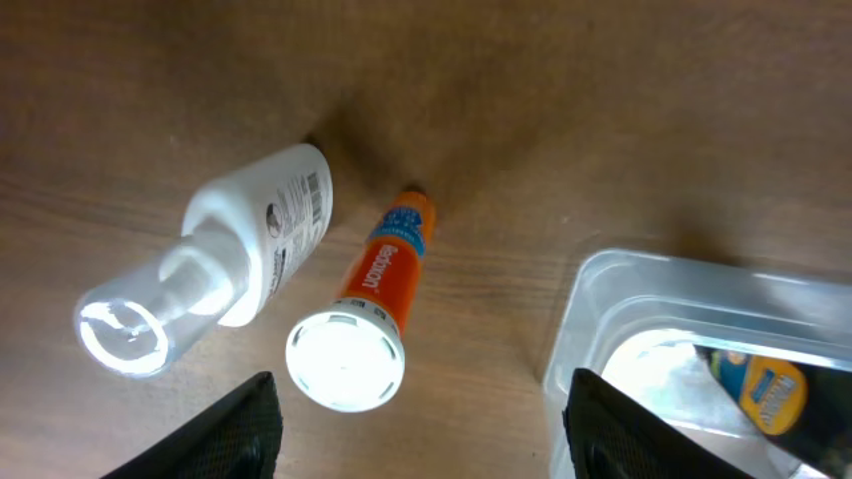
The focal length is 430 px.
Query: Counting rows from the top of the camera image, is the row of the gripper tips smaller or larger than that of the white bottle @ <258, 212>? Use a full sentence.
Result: The row number is larger for the gripper tips.
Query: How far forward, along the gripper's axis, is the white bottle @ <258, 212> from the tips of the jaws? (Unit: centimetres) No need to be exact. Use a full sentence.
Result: In the gripper's forward direction, the gap from the tips to the white bottle @ <258, 212> measures 8 centimetres.
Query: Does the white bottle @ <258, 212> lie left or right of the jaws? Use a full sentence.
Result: With the gripper as reference, the white bottle @ <258, 212> sits to the left.
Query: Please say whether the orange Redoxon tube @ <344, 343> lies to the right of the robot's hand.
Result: no
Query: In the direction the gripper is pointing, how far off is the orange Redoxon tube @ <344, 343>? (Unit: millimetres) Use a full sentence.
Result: Measured along the approach axis, the fingertips are short of the orange Redoxon tube @ <344, 343> by 24 millimetres.
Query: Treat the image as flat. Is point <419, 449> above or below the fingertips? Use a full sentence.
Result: Point <419, 449> appears below the fingertips in the image.
